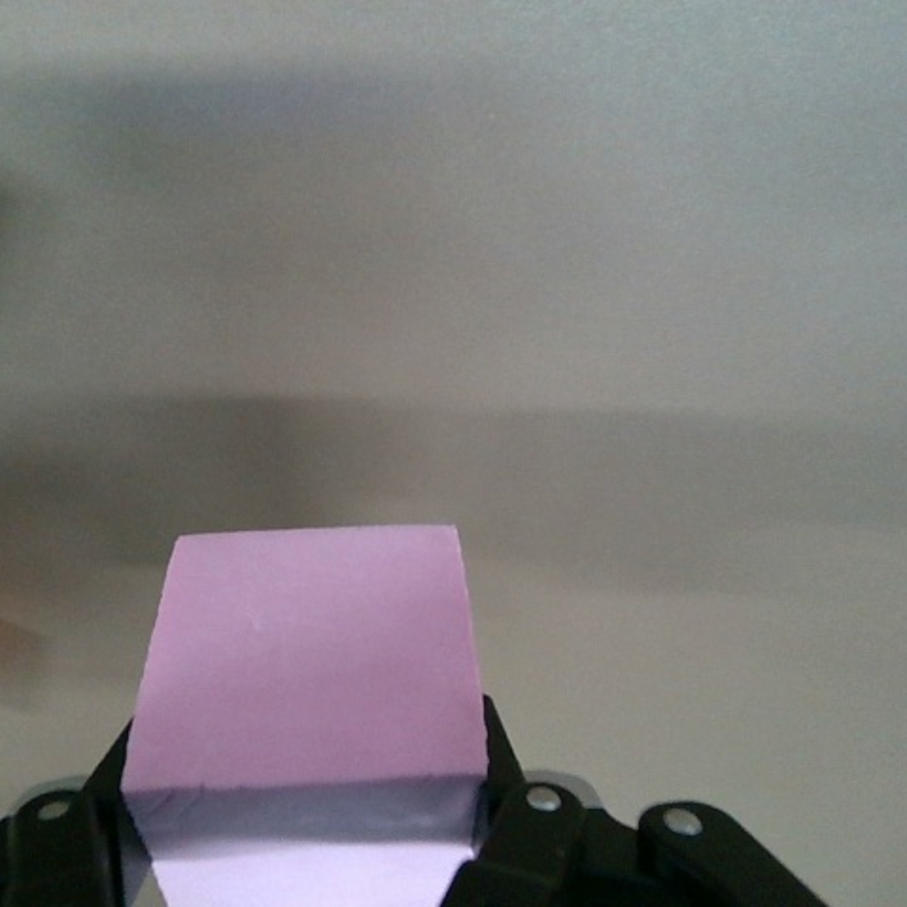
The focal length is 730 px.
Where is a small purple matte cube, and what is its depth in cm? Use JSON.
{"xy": [307, 766], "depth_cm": 12.0}
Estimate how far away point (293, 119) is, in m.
0.214
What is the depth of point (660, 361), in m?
0.240
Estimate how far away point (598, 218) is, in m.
0.218
